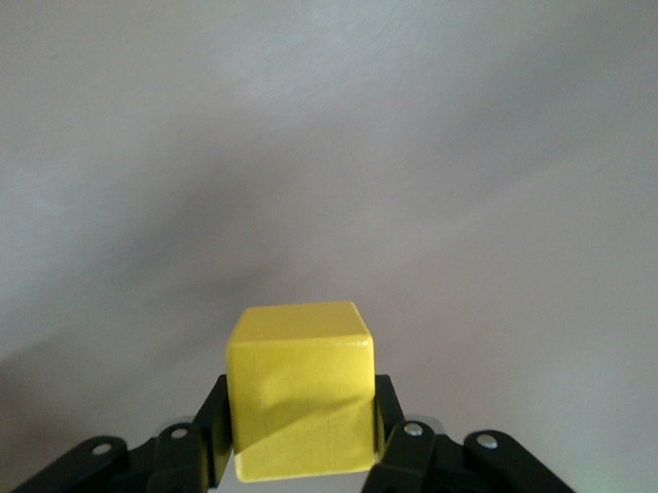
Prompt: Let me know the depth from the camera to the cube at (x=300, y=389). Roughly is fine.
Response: 0.13 metres

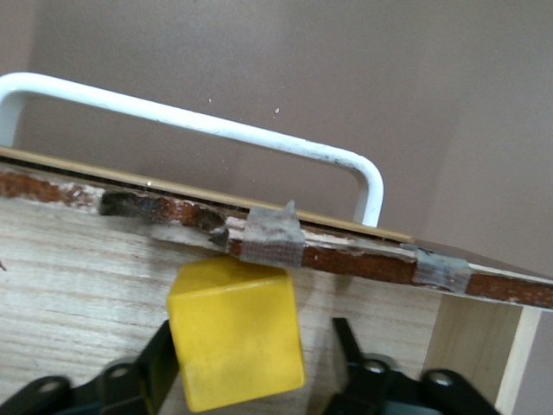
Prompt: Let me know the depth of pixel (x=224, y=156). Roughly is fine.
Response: 0.28 metres

